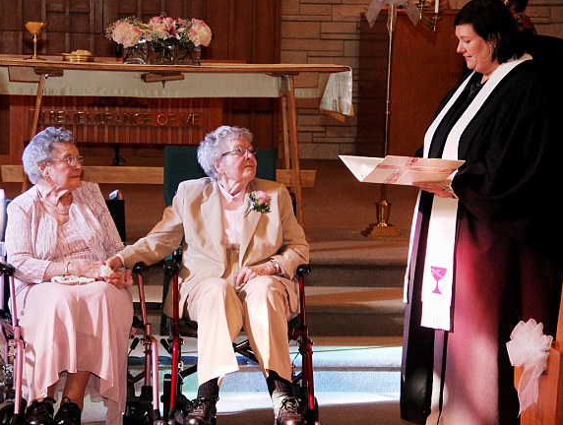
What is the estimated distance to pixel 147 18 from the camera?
17.8m

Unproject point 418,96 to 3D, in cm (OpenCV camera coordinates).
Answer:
(125, -105, 1661)

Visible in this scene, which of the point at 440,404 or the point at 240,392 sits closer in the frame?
the point at 440,404

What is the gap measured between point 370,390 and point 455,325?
1.68 meters

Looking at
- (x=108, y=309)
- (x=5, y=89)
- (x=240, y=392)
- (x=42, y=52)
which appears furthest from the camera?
(x=42, y=52)

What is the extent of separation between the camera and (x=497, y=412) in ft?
20.6

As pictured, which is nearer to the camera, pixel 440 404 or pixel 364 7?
pixel 440 404

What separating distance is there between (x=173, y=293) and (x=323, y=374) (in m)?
1.44

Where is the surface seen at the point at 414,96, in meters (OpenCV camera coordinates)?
(1.21, -1.05, 16.61)

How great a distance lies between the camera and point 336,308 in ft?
27.7

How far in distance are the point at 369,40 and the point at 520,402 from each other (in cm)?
1177

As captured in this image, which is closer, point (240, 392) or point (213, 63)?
point (240, 392)

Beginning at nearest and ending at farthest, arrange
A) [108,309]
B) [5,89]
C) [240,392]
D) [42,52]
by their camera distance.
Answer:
[108,309], [240,392], [5,89], [42,52]

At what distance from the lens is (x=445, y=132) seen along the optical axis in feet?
20.9

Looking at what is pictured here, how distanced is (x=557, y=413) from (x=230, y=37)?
492 inches

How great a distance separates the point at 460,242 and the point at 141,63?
3.99 metres

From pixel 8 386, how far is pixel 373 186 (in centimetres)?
896

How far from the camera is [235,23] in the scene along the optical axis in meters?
17.8

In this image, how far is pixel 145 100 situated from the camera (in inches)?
453

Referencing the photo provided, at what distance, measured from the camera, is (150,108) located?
37.8 feet

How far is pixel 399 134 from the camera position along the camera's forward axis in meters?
16.7

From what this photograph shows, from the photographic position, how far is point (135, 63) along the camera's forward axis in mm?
9986

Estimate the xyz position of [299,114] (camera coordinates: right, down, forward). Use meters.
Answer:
(0.18, -0.98, 18.35)
